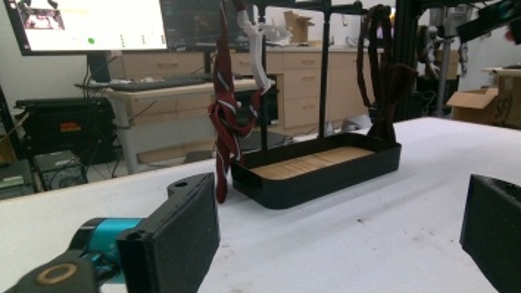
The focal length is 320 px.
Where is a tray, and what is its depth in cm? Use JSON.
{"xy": [273, 183], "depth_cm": 29.0}
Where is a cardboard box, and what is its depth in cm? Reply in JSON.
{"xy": [487, 106], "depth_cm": 207.7}
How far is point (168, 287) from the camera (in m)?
0.069
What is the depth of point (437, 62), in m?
3.368
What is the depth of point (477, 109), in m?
2.079
